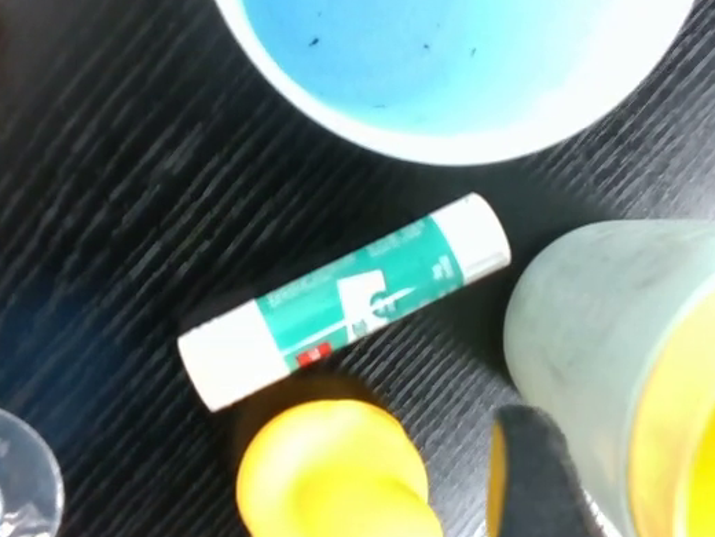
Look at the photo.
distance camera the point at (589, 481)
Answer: 0.166 meters.
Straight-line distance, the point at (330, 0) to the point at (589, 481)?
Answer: 0.131 meters.
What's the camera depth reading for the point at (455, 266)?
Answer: 0.207 meters.
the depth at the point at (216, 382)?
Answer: 0.203 meters.
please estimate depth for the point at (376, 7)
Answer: 0.215 meters.
